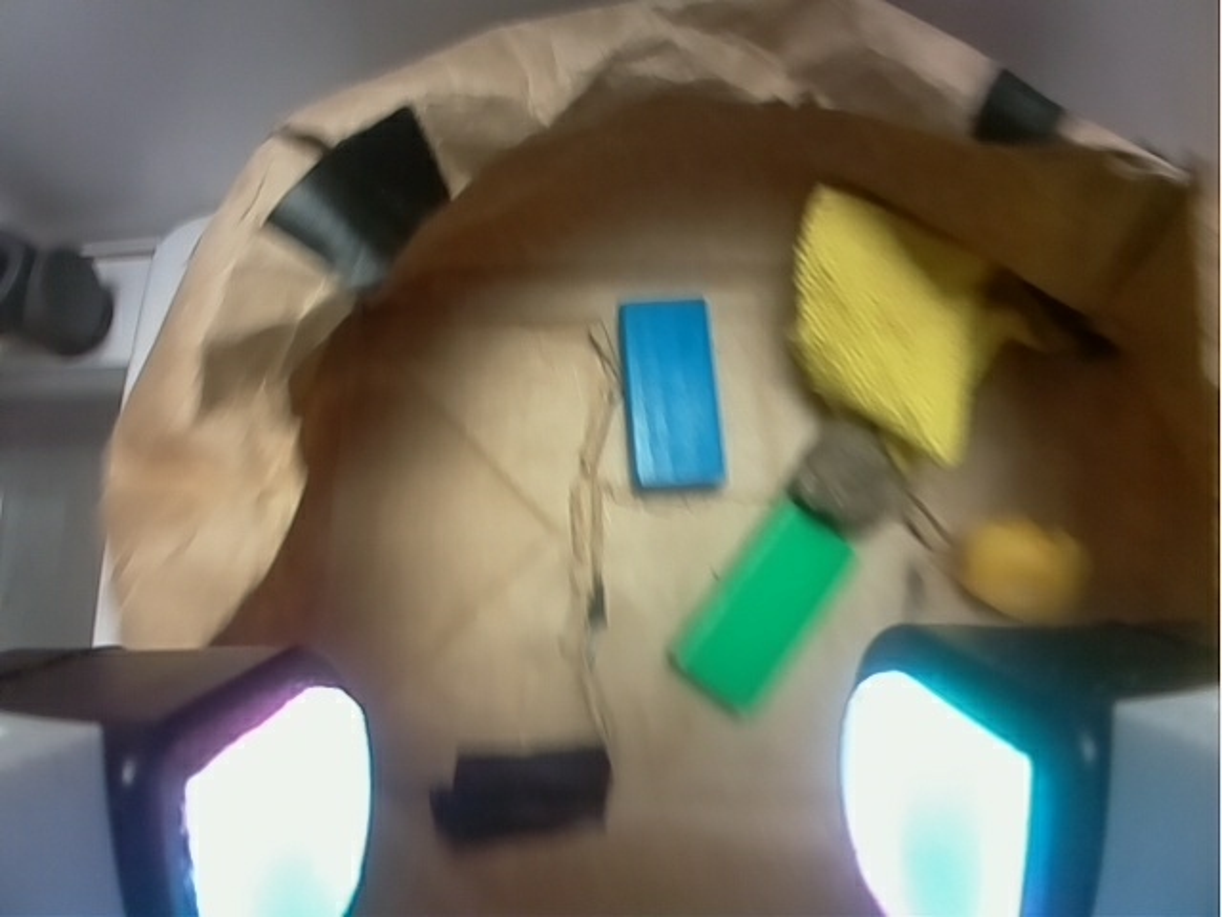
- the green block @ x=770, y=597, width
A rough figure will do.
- 3 centimetres
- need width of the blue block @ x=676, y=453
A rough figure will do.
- 3 centimetres
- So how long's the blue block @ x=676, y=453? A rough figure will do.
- 6 centimetres
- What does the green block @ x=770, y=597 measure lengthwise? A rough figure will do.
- 6 centimetres
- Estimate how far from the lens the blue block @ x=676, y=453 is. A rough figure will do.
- 20 centimetres
